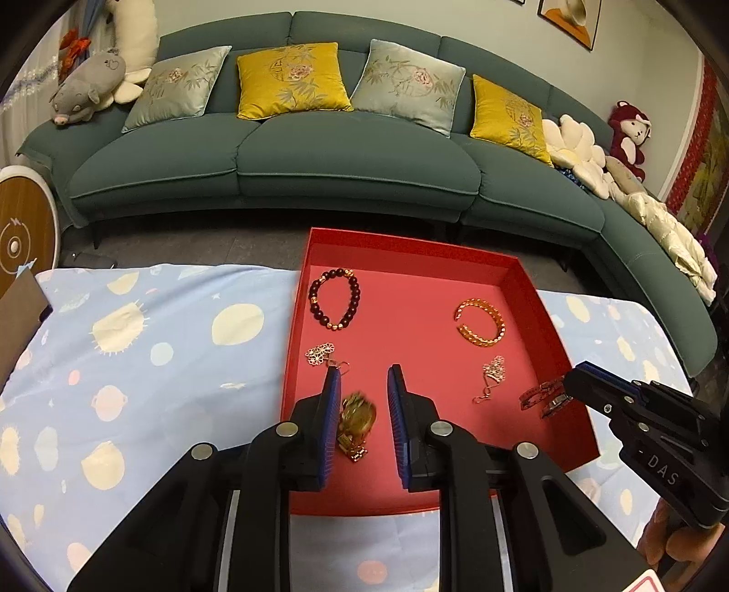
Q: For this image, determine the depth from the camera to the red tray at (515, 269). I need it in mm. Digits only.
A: 297
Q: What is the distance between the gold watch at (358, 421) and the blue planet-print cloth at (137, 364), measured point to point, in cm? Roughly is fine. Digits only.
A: 21
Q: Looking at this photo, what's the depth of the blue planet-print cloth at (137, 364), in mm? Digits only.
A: 184
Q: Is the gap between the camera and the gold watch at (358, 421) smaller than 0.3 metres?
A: Yep
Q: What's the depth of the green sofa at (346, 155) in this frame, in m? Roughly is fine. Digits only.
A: 0.66
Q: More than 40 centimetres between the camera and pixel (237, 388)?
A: Nope
